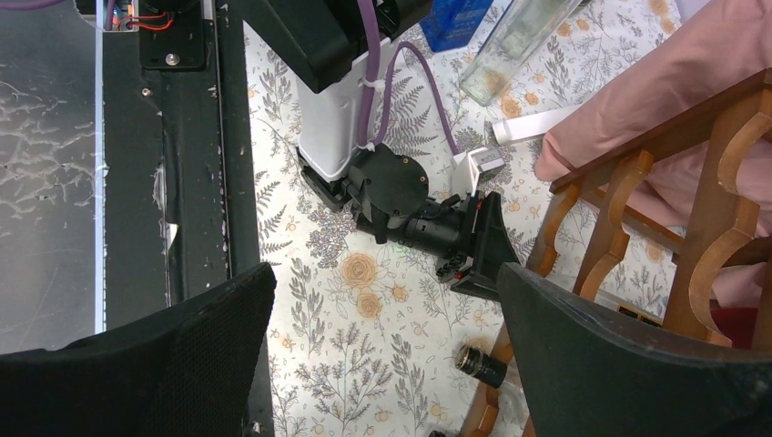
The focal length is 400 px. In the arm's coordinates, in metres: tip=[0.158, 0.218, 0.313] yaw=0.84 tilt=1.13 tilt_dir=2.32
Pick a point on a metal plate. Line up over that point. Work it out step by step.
Metal plate: at (45, 182)
Where the gripper would land: (337, 304)
Error right in the picture ≈ -0.310 m
Error up in the picture ≈ 0.122 m
Picture right, in the arm's axes = (cos(yaw), sin(yaw)) = (cos(0.84), sin(0.84)) = (0.667, 0.745)
Picture up, in the arm's axes = (-sin(yaw), cos(yaw)) = (-0.745, 0.667)
Move = error right · picture right + error up · picture up = -0.310 · (0.667, 0.745) + 0.122 · (-0.745, 0.667) = (-0.298, -0.150) m
Goal = tip + move = (0.158, 0.218) + (-0.298, -0.150) = (-0.140, 0.068) m
Distance to move = √((-0.298)² + (-0.150)²) = 0.334 m
Already lined up (within 0.02 m)? 0.334 ≥ 0.02, so no
